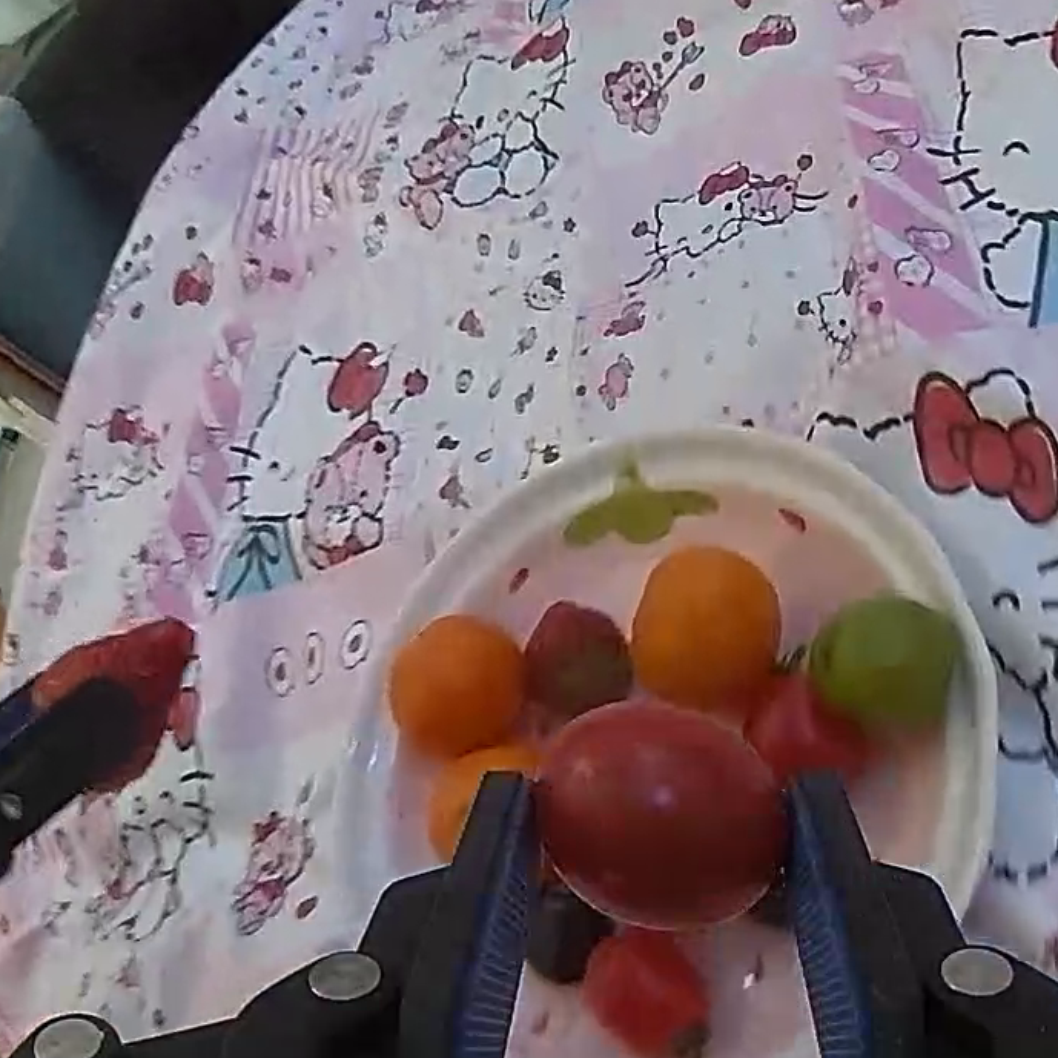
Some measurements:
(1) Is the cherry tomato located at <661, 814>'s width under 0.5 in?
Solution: no
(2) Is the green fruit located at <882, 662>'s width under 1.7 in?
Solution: yes
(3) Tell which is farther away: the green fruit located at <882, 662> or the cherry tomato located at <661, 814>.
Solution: the green fruit
